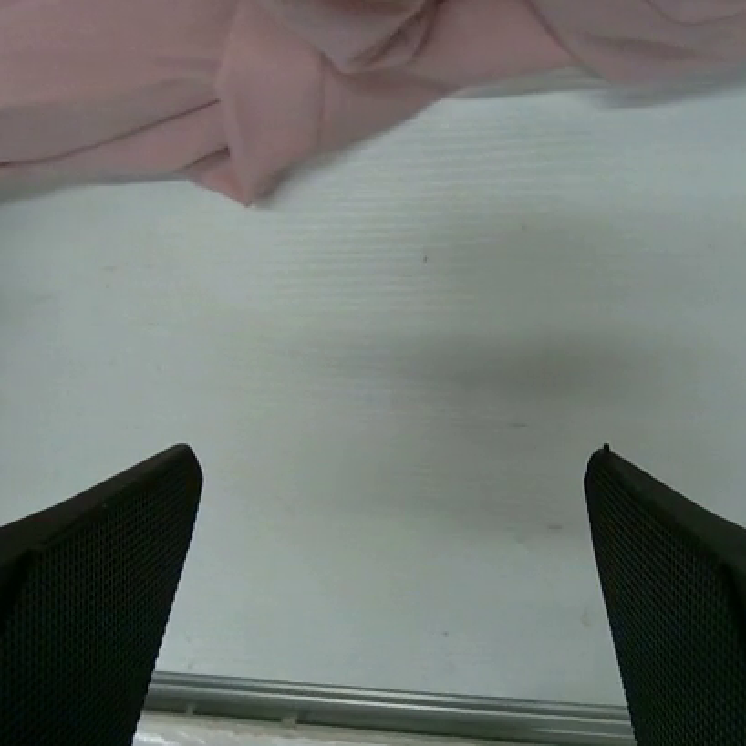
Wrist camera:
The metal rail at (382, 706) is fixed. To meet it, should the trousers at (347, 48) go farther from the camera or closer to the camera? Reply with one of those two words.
farther

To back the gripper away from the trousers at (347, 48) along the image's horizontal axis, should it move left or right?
right

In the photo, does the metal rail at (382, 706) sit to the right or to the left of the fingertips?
left

